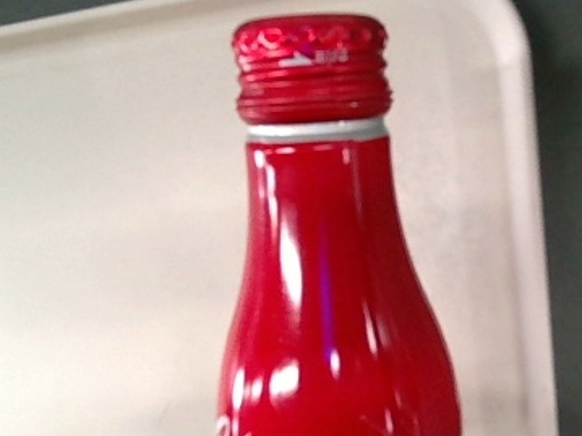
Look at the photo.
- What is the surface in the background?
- A pale tray with rounded corners
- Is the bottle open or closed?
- Closed, with the cap on
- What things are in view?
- A red bottle and a pale tray
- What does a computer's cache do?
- It keeps frequently used data close at hand so it can be accessed faster.
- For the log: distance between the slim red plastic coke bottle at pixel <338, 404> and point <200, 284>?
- 13 cm or so.
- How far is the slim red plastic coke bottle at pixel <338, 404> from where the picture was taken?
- Roughly 11 cm.
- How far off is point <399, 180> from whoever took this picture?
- Maybe 20 cm.
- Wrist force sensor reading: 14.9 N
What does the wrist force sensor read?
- The wrist force sensor reads 14.9 N.
